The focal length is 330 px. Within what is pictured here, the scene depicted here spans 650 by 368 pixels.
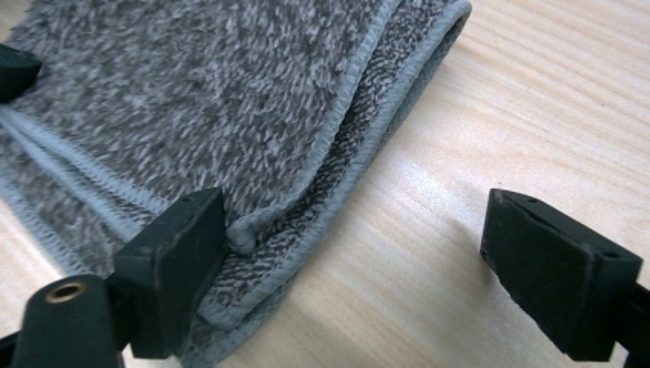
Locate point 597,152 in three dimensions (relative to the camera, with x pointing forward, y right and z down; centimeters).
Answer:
(11.6, 9.6, -1.1)

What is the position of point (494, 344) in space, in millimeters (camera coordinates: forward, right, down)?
(94, 48, 46)

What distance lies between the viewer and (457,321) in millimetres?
97

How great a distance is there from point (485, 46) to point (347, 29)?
64mm

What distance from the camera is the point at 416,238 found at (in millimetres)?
106

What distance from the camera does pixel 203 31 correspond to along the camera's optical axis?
111 millimetres

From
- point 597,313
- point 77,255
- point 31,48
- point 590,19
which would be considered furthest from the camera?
point 590,19

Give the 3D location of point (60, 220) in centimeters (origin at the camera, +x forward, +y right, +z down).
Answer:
(9.2, -7.4, 1.0)

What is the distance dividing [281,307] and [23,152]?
98mm

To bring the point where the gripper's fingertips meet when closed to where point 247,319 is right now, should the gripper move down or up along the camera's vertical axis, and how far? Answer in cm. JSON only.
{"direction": "down", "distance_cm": 3.2}

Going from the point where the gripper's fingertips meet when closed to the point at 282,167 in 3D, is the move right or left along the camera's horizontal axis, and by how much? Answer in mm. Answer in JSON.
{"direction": "left", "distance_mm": 22}

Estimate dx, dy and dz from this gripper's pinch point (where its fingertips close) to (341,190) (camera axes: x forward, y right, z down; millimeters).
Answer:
(-13, -4, -4)

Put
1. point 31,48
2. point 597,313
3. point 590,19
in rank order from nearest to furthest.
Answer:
1. point 597,313
2. point 31,48
3. point 590,19

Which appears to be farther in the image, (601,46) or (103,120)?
(601,46)

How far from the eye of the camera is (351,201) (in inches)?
4.37

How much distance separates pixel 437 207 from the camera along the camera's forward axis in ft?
0.36

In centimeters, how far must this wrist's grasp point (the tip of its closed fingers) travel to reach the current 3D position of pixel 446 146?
4.0

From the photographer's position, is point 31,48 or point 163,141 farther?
point 31,48

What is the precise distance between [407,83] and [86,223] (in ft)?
0.32

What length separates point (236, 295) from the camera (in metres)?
0.08

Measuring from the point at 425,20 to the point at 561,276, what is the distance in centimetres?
7.8

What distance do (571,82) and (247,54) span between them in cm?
12.2

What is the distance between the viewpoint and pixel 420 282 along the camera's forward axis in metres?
0.10

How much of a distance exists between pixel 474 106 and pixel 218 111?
92 mm

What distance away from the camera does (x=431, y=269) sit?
102mm

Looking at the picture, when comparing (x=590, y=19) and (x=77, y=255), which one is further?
(x=590, y=19)

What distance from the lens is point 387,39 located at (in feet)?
0.35
